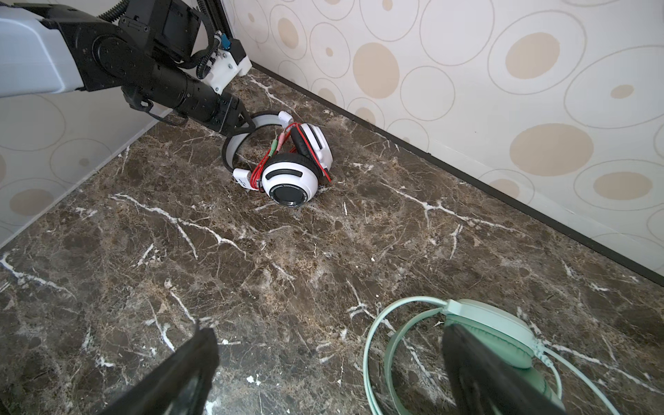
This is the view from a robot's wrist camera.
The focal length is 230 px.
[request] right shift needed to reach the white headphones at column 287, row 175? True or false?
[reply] False
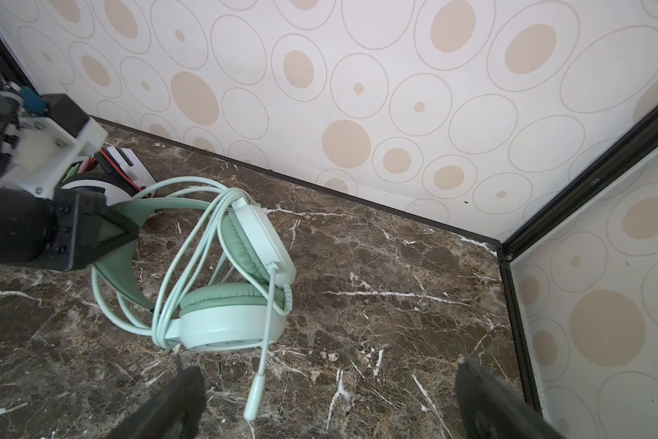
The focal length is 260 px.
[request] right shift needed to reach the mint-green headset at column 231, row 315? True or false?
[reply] False
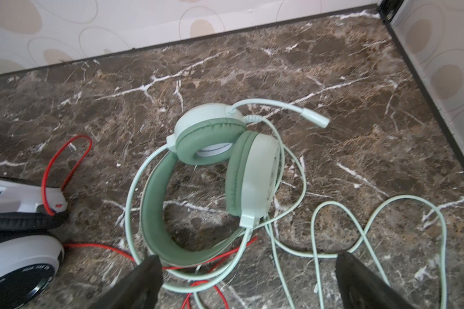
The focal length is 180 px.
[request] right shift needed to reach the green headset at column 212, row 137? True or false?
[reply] False
